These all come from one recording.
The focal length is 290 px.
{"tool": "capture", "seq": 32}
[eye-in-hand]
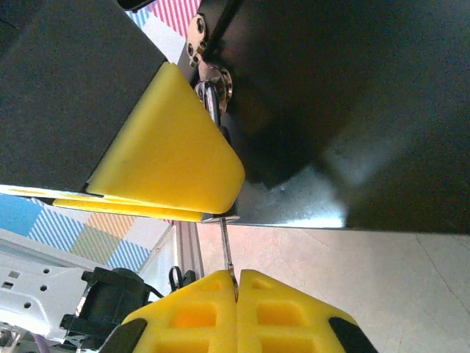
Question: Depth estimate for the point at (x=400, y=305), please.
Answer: ~0.19 m

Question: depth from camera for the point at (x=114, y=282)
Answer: ~0.32 m

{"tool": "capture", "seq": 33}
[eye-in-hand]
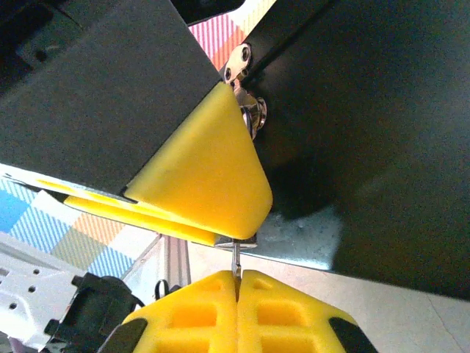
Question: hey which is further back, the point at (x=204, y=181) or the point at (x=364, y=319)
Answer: the point at (x=364, y=319)

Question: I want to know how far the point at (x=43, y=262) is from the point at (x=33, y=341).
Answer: ~0.40 m

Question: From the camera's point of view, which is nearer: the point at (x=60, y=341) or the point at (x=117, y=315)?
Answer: the point at (x=60, y=341)

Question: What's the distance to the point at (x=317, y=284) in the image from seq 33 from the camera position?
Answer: ~0.27 m

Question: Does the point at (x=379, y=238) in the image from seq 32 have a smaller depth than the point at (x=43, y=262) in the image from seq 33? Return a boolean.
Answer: true

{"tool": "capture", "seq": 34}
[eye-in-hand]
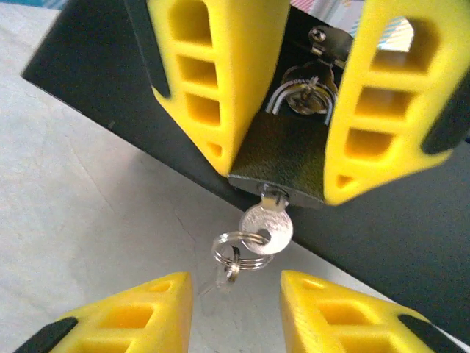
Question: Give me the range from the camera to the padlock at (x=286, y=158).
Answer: ~0.09 m

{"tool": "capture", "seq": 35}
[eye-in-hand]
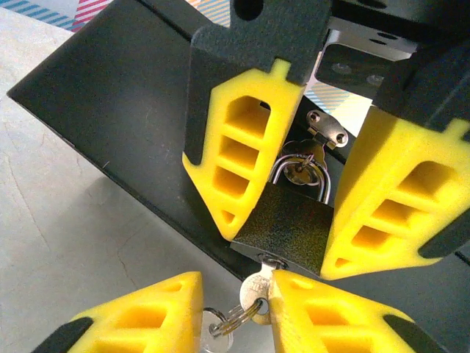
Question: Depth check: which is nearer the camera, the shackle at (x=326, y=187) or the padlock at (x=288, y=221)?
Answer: the padlock

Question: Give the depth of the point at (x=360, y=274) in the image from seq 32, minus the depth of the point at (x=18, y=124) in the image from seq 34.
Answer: -0.04 m

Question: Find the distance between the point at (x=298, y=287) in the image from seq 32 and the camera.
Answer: ~0.27 m

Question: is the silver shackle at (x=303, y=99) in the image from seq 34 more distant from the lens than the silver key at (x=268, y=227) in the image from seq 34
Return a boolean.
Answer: true

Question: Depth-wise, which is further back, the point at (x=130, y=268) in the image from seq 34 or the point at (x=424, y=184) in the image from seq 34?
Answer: the point at (x=130, y=268) in the image from seq 34

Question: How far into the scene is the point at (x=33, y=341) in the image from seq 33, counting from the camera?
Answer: ~0.26 m

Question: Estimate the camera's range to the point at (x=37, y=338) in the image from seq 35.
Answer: ~0.18 m

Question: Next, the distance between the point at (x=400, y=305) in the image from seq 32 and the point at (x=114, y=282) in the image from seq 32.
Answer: ~0.28 m

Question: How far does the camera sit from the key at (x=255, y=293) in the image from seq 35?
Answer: ~0.10 m

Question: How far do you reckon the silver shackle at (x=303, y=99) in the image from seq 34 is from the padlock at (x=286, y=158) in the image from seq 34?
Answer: ~0.04 m

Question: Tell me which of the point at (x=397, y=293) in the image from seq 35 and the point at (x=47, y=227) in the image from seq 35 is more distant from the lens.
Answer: the point at (x=47, y=227) in the image from seq 35

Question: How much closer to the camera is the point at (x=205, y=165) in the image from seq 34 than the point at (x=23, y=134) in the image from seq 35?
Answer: 0.14 m

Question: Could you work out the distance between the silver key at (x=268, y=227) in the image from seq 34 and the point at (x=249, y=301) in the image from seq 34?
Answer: ~0.17 m

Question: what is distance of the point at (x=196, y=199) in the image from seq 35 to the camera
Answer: ~0.12 m

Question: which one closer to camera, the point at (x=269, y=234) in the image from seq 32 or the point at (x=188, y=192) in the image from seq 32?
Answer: the point at (x=188, y=192) in the image from seq 32

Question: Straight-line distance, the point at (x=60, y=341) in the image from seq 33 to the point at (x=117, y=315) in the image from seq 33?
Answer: ~0.06 m

